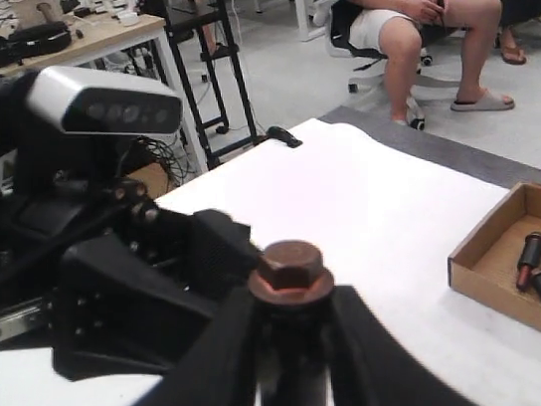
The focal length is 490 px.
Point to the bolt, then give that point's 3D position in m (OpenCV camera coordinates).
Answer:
(290, 266), at (0.004, 0.014, 0.106)

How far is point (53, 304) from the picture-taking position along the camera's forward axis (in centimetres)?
18.8

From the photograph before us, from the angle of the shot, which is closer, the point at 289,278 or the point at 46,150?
the point at 289,278

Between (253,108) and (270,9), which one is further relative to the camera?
(270,9)

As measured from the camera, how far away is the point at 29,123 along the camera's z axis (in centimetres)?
21.8

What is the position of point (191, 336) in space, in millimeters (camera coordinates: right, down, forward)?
(-27, 46, 174)

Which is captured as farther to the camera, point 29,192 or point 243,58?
point 243,58

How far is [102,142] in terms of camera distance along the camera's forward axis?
0.764 ft

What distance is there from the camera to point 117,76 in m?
0.235

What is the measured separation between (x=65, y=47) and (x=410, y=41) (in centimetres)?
124.8

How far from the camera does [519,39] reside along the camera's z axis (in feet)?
9.463

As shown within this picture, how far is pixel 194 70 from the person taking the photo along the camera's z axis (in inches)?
133.16

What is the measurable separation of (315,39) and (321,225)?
10.591 feet

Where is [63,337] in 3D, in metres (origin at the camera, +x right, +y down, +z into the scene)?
(-0.077, 0.050, 0.188)

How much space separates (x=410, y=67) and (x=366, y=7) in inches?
12.87

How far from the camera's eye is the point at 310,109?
8.619ft

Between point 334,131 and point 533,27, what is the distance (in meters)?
2.851

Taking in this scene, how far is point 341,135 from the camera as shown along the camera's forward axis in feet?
2.564
